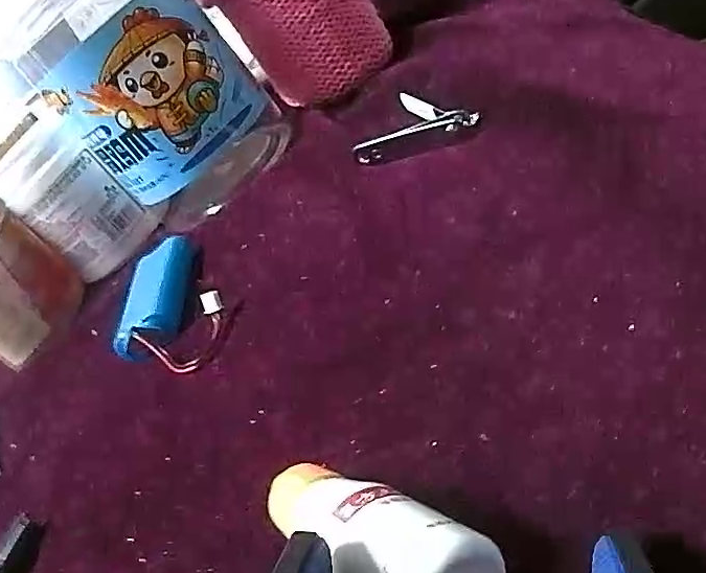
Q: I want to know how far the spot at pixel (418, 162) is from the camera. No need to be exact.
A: 26 cm
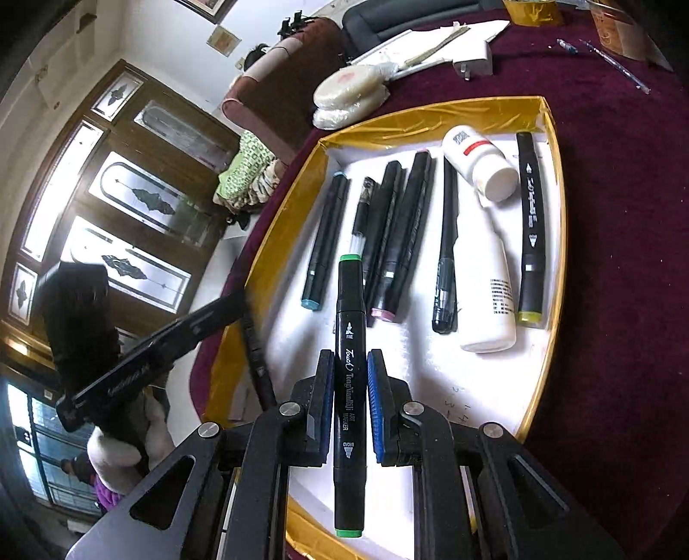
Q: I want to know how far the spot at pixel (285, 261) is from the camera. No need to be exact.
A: 25 cm
